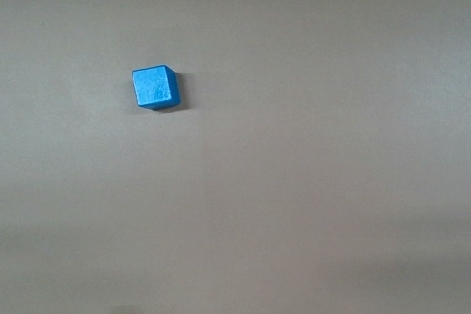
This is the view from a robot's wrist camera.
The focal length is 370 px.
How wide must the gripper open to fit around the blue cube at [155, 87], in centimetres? Approximately 6.1 centimetres.
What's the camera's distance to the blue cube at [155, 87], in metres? Approximately 0.506 metres.
